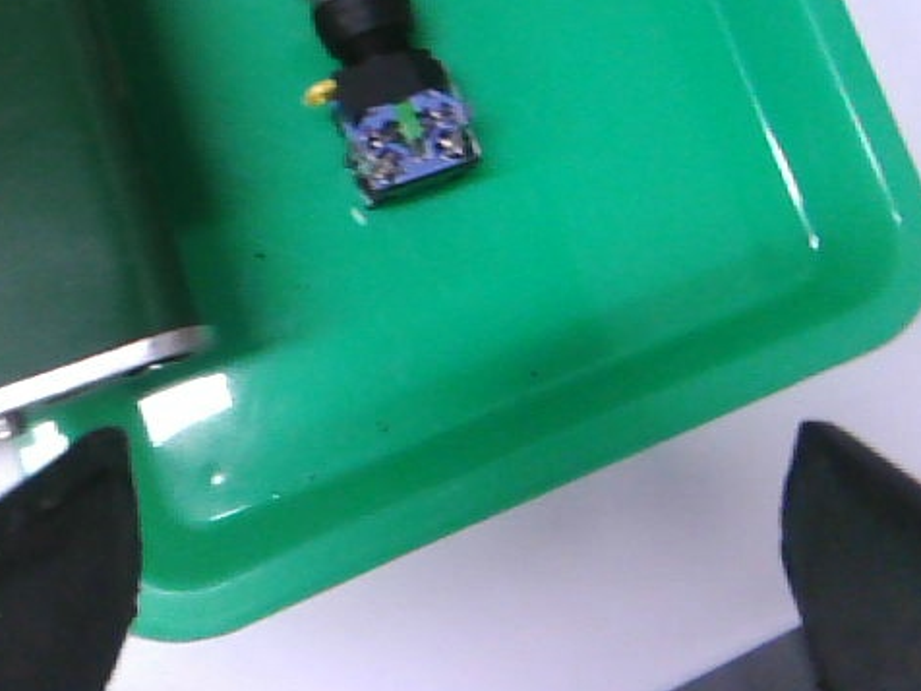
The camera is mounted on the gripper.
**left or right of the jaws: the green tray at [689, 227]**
Hmm, right.

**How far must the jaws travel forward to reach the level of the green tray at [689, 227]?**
Approximately 19.4 cm.

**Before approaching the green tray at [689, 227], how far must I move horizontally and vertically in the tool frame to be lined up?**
It's 6.9 cm right and 3.4 cm down in the gripper's frame.

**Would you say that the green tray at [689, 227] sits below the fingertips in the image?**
No.

